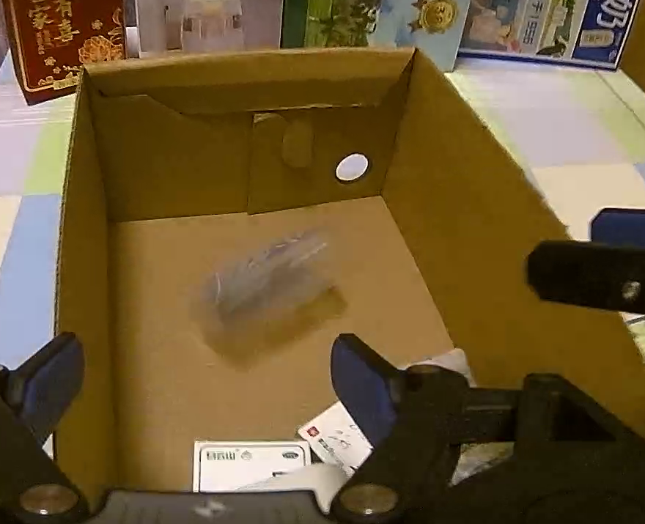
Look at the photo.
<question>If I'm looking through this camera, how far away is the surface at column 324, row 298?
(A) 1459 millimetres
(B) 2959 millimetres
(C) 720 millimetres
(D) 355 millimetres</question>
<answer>(D) 355 millimetres</answer>
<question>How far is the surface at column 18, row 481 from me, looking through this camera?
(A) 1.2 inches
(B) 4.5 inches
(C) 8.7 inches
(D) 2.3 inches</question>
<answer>(D) 2.3 inches</answer>
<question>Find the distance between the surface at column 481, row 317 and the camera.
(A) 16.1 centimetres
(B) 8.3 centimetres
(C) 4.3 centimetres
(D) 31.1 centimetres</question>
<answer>(D) 31.1 centimetres</answer>
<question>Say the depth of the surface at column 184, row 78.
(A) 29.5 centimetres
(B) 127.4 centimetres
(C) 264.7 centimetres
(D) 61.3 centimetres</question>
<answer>(A) 29.5 centimetres</answer>
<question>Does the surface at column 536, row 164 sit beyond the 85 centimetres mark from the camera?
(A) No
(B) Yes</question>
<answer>(A) No</answer>
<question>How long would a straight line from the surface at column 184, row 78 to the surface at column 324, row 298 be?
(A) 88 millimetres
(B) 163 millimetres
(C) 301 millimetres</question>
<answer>(B) 163 millimetres</answer>
